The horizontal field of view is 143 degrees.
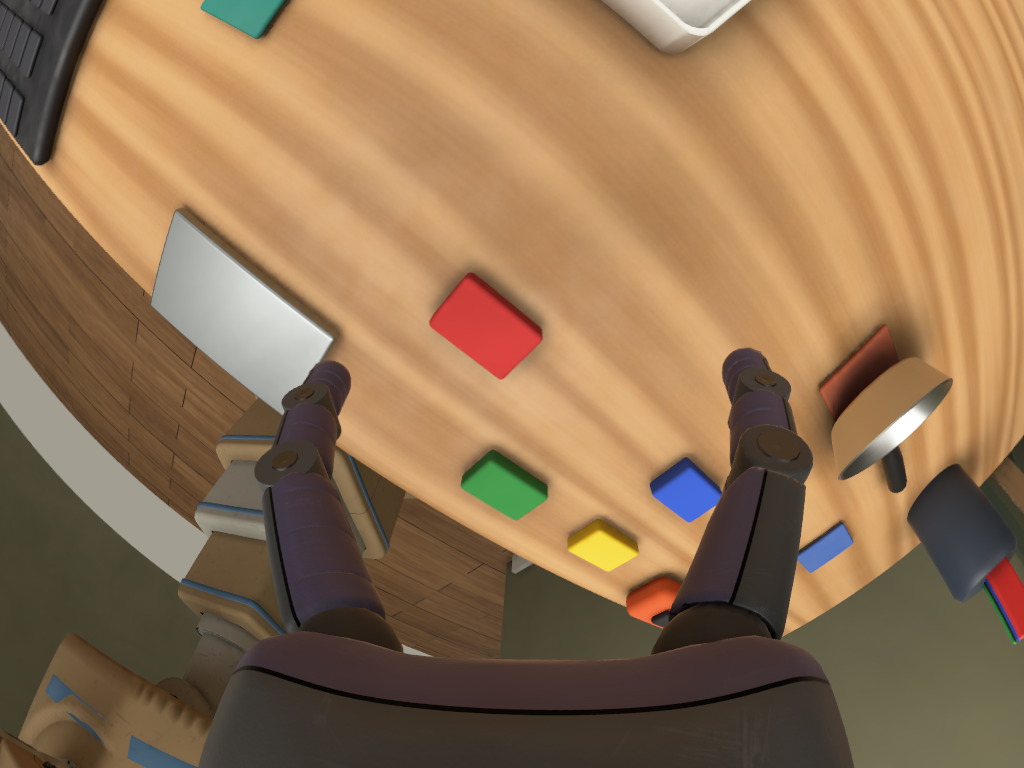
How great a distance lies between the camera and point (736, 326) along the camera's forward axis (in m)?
0.206

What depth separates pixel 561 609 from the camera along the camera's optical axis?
116.2cm

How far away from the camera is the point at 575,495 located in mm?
276

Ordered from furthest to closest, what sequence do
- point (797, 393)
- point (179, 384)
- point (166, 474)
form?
point (166, 474) → point (179, 384) → point (797, 393)

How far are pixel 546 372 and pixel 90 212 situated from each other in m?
0.369

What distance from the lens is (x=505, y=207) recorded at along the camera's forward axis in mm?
182

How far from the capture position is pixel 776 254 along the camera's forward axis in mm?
182

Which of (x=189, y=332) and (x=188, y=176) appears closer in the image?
(x=188, y=176)

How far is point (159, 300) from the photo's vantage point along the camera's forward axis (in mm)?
202

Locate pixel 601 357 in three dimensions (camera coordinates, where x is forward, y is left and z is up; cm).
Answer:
(22.1, -4.9, 1.5)

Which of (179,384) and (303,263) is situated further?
(179,384)

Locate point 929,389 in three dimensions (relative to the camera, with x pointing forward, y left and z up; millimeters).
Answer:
(146, -238, -3)

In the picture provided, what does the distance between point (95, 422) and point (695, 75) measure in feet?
8.816

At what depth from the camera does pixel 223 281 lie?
0.641 ft

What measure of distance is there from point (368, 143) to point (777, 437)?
0.667ft

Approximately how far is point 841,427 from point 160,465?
2367 millimetres

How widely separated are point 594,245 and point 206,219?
226mm

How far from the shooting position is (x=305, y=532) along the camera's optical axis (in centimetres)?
6.7

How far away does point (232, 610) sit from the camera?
444mm

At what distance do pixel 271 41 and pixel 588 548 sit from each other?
384 millimetres

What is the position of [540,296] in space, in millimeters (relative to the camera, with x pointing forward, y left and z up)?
(205, -15, 45)

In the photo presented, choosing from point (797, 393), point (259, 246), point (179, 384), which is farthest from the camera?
point (179, 384)

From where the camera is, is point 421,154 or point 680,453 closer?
point 421,154
